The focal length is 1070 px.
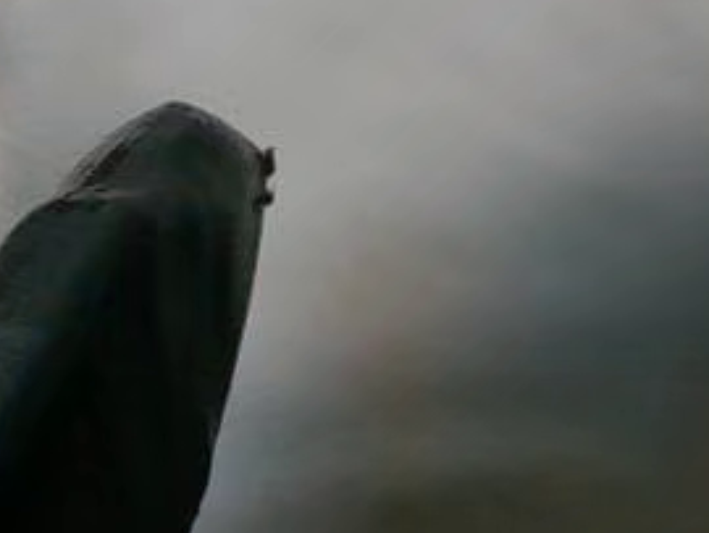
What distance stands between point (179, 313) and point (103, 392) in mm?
12

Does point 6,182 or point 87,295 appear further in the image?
point 6,182

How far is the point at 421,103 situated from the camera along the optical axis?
0.516 ft

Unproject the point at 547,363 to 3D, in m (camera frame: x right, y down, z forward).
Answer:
(0.025, 0.013, 0.142)

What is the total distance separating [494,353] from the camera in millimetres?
140

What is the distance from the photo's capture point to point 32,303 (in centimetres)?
6.9

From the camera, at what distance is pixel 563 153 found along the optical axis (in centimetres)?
14.8

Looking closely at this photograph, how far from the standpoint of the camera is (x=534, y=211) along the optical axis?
14.5 centimetres

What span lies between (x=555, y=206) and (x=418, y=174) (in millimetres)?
20

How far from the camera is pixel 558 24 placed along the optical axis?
0.533ft

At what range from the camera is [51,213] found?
0.255ft

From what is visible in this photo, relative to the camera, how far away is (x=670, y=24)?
0.162 m

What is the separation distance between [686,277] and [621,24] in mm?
42

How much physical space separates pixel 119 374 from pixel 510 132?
0.091m

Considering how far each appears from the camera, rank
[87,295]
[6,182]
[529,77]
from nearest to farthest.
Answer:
[87,295], [529,77], [6,182]

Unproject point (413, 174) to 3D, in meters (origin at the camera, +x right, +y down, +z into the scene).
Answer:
(0.008, -0.013, 0.151)

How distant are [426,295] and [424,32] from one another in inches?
1.88

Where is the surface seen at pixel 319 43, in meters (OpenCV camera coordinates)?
(-0.006, -0.036, 0.174)

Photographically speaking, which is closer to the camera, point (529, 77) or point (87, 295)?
point (87, 295)

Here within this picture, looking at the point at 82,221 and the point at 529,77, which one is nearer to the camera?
the point at 82,221

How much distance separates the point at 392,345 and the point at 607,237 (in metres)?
0.033

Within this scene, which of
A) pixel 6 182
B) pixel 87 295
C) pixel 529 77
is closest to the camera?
pixel 87 295

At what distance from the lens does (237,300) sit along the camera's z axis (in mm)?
98
